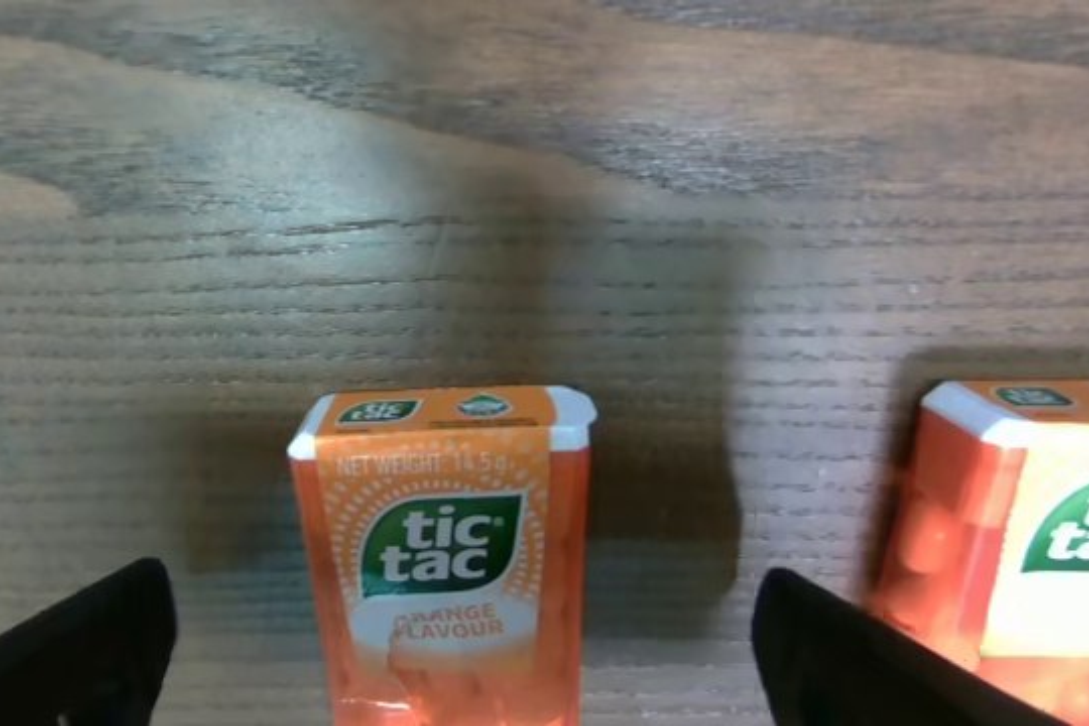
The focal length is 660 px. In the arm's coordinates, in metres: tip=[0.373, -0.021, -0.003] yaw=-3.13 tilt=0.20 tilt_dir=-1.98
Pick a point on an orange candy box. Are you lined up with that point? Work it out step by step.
Orange candy box: pixel (446, 545)
Where the gripper would land: (451, 606)
Offset right in the image ≈ -0.001 m
Offset up in the image ≈ 0.015 m
Image right, in the arm's axes = (cos(yaw), sin(yaw)) = (cos(-3.13), sin(-3.13)) = (-1.000, -0.012)
Image up, in the arm's axes = (-sin(yaw), cos(yaw)) = (0.012, -1.000)
Move = offset right * image right + offset up * image up = -0.001 * (-1.000, -0.012) + 0.015 * (0.012, -1.000) = (0.001, -0.015) m
Target = tip + move = (0.373, -0.021) + (0.001, -0.015) = (0.374, -0.036) m
Length of the move = sqrt(0.001^2 + (-0.015)^2) = 0.015 m
Lined up (within 0.02 m)? 0.015 < 0.02, so yes
